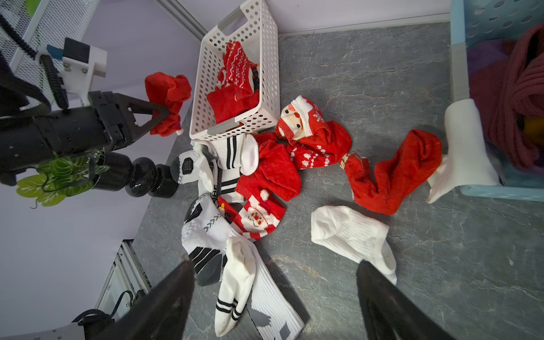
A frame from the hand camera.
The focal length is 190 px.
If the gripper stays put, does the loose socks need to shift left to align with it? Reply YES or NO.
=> NO
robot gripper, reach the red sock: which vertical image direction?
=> up
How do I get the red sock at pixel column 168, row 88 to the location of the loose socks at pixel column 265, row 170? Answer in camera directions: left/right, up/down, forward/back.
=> 15.3 centimetres right / 12.3 centimetres down / 5.1 centimetres forward
